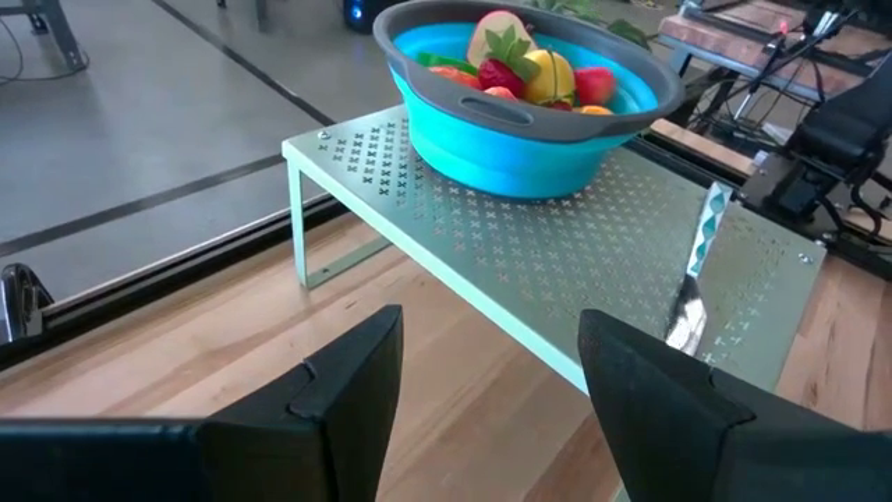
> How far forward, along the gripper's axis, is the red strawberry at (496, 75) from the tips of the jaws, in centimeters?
Around 21.1 cm forward.
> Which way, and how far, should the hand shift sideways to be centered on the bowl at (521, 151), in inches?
Probably 1.2 in right.
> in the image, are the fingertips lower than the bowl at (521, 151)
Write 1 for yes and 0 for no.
1.
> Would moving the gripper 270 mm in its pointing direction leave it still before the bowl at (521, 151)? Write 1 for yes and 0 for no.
0
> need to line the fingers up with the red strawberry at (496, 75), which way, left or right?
Looks like right.
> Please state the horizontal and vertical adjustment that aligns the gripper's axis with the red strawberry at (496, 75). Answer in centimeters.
The gripper should go 2.0 cm right and 6.4 cm up.
